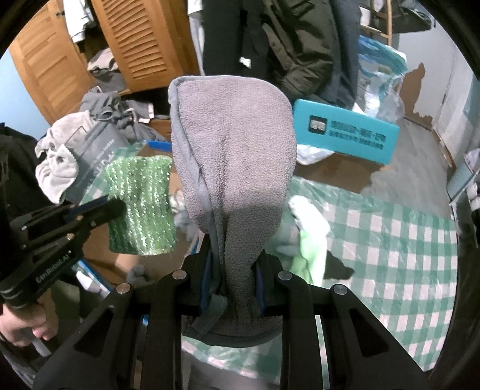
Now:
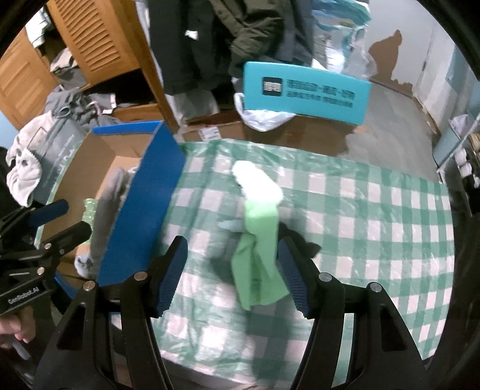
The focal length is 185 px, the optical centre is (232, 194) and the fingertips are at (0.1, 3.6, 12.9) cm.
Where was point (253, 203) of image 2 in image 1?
[306, 232]
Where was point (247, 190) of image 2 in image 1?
[303, 221]
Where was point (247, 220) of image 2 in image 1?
[302, 246]
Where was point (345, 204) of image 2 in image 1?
[373, 237]
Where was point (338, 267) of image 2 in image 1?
[365, 288]
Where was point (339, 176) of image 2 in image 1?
[370, 213]
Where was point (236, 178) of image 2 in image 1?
[292, 210]
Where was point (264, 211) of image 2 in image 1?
[315, 240]
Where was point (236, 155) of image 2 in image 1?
[291, 189]
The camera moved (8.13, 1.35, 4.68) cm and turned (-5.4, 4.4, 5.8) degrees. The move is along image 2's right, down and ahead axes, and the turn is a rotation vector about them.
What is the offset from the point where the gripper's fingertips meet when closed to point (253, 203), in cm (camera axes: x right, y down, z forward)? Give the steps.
In image 1: (306, 232)
Lens distortion: too large to triangulate
Depth by eye ≈ 27.1 cm
Right of the camera = (x − centre x) × depth / focal length = (253 − 232) × 27.1 / 185 = 3.1 cm
Down from the camera = (y − centre y) × depth / focal length = (203 − 194) × 27.1 / 185 = 1.3 cm
Offset = (right, down, depth) − fingertips = (3.1, 1.3, 27.1) − (0.1, 3.6, 12.9) = (3.0, -2.3, 14.2) cm
Would closing now pinch that exact spot? no
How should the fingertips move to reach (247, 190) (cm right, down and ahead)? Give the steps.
In image 1: (303, 221)
Lens distortion: too large to triangulate
Depth by eye ≈ 27.4 cm
Right of the camera = (x − centre x) × depth / focal length = (247 − 232) × 27.4 / 185 = 2.2 cm
Down from the camera = (y − centre y) × depth / focal length = (190 − 194) × 27.4 / 185 = -0.6 cm
Offset = (right, down, depth) − fingertips = (2.2, -0.6, 27.4) − (0.1, 3.6, 12.9) = (2.1, -4.2, 14.5) cm
Would closing now pinch that exact spot? no
